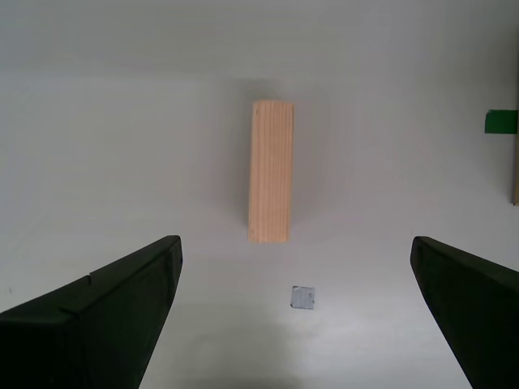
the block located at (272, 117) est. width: 0.034 metres.
